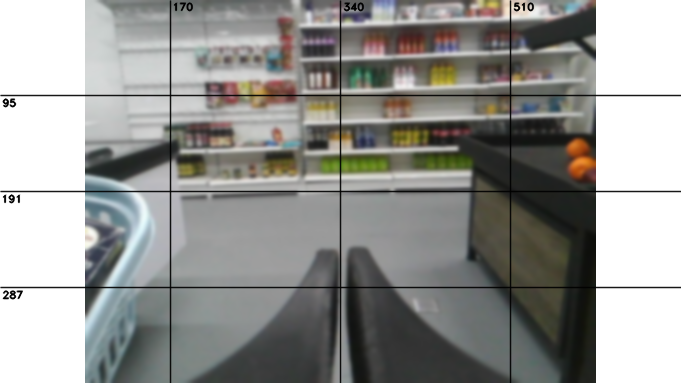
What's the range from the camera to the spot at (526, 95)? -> 13.1 ft
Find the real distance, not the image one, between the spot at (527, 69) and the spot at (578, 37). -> 7.9 ft
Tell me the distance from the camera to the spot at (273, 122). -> 13.5 ft
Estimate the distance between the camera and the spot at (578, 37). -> 5.6 ft
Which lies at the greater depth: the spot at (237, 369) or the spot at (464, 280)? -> the spot at (464, 280)
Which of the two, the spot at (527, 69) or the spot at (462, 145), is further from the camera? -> the spot at (527, 69)
